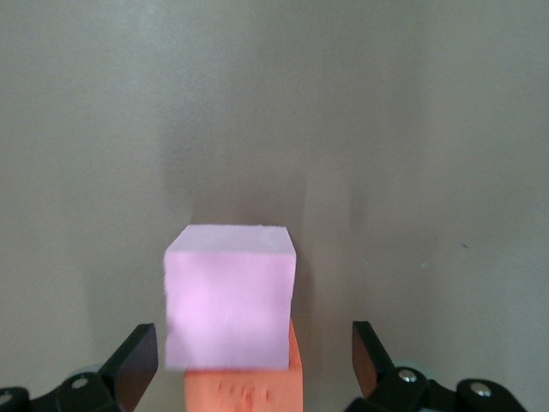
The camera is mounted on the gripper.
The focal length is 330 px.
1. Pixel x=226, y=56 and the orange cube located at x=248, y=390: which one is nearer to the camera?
orange cube located at x=248, y=390
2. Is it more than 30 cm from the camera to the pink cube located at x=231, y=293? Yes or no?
no
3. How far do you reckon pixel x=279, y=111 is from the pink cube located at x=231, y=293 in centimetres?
11.4
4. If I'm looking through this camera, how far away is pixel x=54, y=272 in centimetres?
21.0
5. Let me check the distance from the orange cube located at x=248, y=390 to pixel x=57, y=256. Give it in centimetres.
14.6
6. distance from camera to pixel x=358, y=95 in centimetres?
20.5
